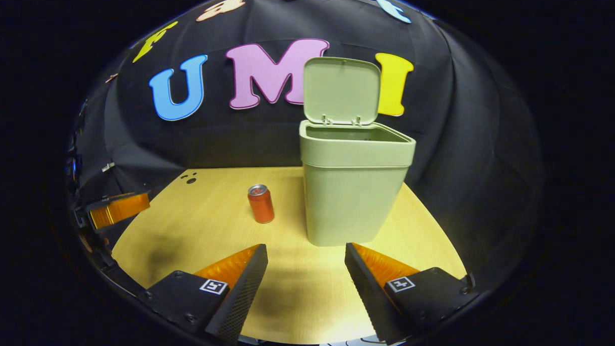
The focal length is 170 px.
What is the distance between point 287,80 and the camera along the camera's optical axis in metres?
0.454

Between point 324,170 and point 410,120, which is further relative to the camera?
point 410,120

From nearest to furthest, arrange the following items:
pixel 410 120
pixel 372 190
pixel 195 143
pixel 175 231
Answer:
pixel 372 190
pixel 175 231
pixel 410 120
pixel 195 143

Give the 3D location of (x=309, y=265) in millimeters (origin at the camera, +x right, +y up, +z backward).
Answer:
(5, -237, -310)

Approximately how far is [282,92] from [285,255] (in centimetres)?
55.9

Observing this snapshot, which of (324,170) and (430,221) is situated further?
(430,221)

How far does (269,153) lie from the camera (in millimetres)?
688

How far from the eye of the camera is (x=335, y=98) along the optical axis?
13.76 inches

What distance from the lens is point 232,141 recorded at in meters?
0.627

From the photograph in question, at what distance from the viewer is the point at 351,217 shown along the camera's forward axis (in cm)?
30.1

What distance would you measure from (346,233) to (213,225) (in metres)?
0.389

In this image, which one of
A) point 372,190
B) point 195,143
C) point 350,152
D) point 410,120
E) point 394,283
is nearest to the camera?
point 394,283

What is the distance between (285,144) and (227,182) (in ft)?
1.041

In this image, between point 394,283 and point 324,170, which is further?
point 324,170

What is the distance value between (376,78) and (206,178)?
0.823 m

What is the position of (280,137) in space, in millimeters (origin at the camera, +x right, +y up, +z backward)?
(-106, 162, -623)

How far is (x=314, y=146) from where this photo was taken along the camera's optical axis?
22.7 cm

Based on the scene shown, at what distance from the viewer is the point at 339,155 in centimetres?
22.7

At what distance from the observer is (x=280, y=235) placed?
1.304ft

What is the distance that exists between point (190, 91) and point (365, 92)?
609mm

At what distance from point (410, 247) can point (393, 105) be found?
55.4cm

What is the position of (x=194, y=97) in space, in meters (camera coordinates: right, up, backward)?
(-0.427, 0.338, -0.437)

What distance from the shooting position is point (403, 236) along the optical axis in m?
0.358
